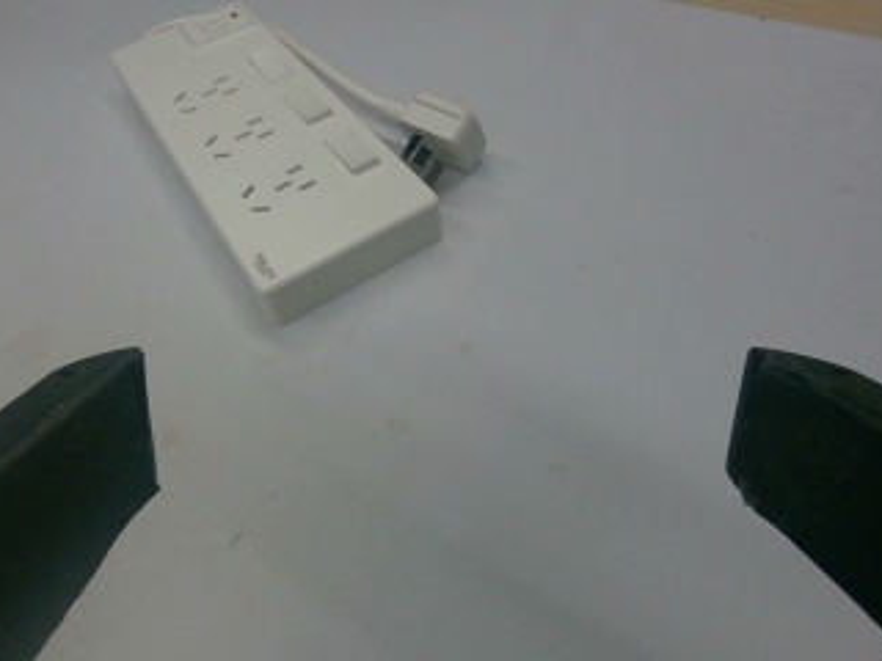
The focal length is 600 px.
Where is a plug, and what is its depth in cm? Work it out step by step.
Pixel: (445, 144)
Endpoints: (407, 105), (471, 169)
Size in the image = √((471 - 407)² + (169 - 105)²) = 91 px
True size ≈ 4.3 cm
Depth = focal length · true size / size in the image = 600 · 4.3 / 91 = 28.4 cm
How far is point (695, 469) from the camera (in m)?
0.21
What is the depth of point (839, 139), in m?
0.29
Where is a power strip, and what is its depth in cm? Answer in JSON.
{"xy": [321, 210], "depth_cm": 25.8}
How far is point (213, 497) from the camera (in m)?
0.22
